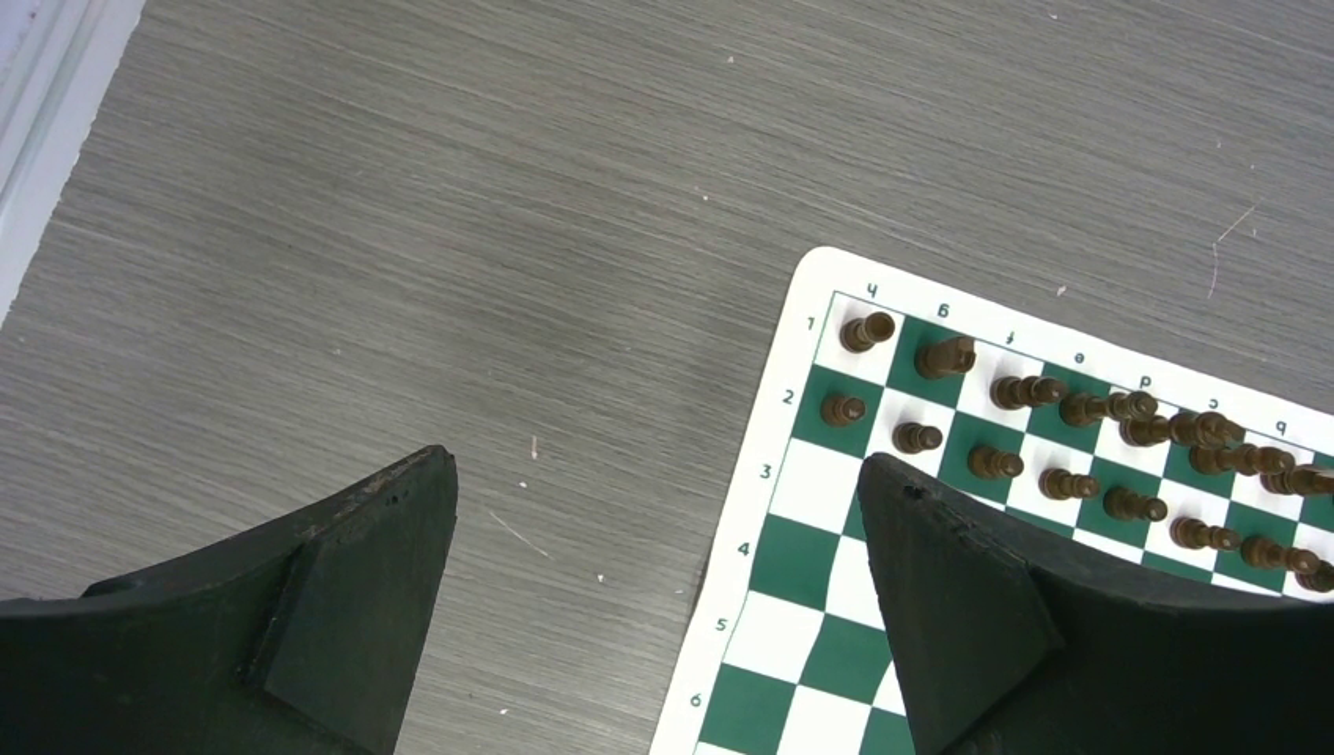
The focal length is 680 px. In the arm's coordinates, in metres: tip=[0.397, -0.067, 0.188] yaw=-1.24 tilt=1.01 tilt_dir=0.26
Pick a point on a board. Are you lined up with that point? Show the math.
Board: at (785, 683)
Spot straight below the gripper: (624, 467)
Error right in the image: about 0.075 m
Error up in the image: about -0.100 m
Image right, in the arm's axes = (cos(yaw), sin(yaw)) = (cos(-1.24), sin(-1.24)) = (0.325, -0.946)
Image up, in the arm's axes = (-sin(yaw), cos(yaw)) = (0.946, 0.325)
Move = error right * image right + error up * image up = 0.075 * (0.325, -0.946) + (-0.100) * (0.946, 0.325) = (-0.070, -0.103) m
New position = tip + move = (0.397, -0.067) + (-0.070, -0.103) = (0.327, -0.170) m
Distance to move = sqrt((-0.070)^2 + (-0.103)^2) = 0.125 m
Lined up (within 0.02 m)? 0.125 >= 0.02, so no
